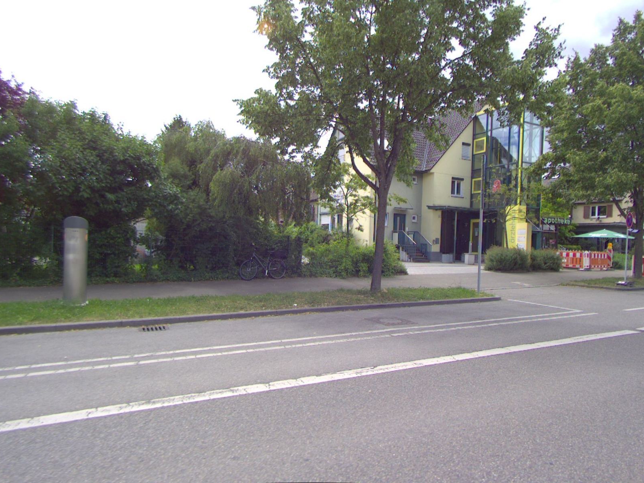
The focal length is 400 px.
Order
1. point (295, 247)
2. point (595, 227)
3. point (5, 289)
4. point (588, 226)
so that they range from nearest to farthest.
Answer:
point (5, 289) < point (295, 247) < point (595, 227) < point (588, 226)

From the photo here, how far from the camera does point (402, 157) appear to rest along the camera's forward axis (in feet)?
39.3

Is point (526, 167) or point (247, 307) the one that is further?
point (526, 167)

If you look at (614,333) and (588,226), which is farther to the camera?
(588,226)

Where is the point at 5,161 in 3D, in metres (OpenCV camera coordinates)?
(-7.95, -1.94, 9.82)

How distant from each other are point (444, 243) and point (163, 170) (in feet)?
68.8

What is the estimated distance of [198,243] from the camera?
12833 millimetres

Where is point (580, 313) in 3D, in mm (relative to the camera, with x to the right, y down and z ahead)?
(5958, 1605, 9261)

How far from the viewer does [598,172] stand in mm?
16460

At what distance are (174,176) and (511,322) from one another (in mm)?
10764

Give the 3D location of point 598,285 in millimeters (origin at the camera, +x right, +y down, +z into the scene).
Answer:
(11156, 1689, 16188)

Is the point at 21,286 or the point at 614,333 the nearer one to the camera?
the point at 614,333

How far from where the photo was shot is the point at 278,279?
13.0 m

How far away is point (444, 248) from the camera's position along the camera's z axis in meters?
28.8

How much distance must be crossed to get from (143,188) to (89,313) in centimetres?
512

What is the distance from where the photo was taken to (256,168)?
494 inches

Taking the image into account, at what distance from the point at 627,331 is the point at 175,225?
12068 millimetres

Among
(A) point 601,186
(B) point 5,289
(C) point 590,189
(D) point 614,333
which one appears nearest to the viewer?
(D) point 614,333

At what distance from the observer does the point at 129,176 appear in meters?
12.1

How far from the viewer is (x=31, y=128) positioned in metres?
10.4

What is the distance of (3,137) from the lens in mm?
10186

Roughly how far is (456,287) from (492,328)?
5.17 metres

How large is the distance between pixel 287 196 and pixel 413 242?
15219 mm
